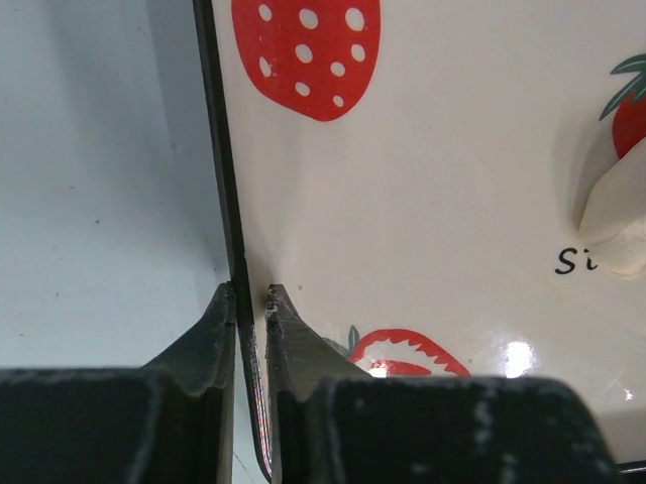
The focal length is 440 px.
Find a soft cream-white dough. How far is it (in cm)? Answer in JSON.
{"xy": [632, 224], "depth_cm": 14.1}
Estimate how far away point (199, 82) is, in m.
0.132
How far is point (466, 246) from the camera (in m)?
0.159
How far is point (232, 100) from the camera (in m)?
0.134
